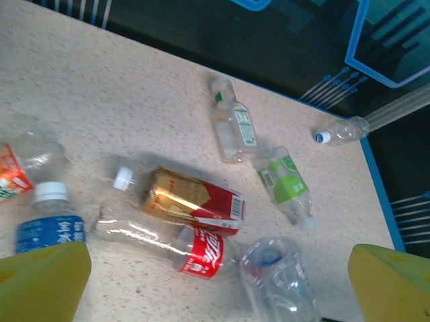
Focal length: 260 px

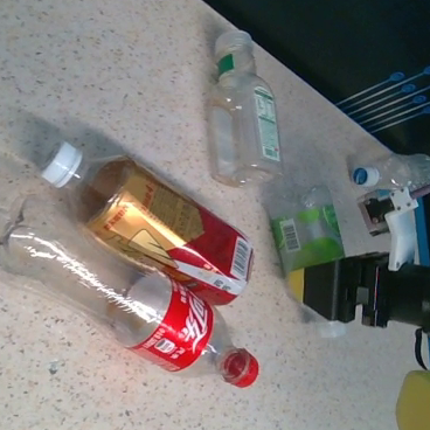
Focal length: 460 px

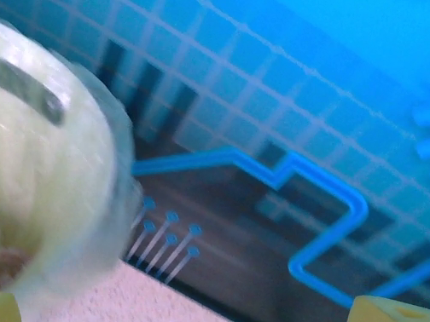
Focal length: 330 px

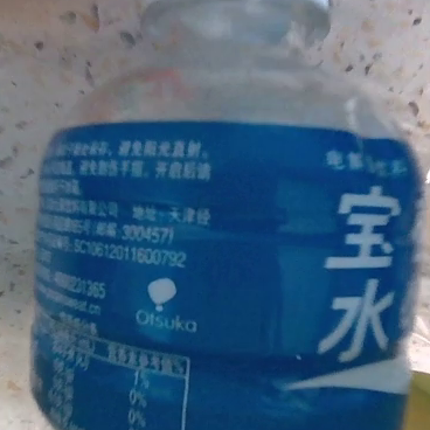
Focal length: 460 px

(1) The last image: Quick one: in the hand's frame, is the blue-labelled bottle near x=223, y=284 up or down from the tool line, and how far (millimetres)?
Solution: 43 mm up
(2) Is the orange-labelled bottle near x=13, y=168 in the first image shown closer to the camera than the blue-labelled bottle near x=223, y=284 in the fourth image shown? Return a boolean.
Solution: false
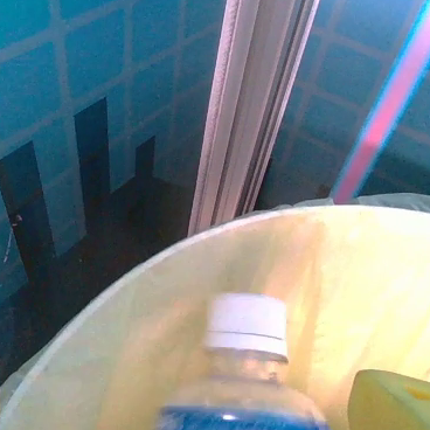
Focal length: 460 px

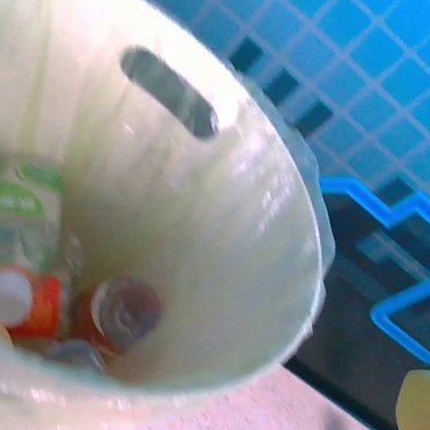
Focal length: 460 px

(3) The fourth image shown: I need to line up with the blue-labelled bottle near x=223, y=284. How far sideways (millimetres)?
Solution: 6 mm to the right
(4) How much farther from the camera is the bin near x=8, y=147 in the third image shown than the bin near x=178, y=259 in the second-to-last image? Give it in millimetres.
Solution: 158 mm
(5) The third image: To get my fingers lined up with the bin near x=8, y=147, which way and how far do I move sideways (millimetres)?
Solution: 169 mm to the left
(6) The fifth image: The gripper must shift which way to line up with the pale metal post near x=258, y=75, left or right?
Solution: right
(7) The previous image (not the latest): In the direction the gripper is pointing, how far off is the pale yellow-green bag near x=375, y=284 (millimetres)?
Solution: 102 mm
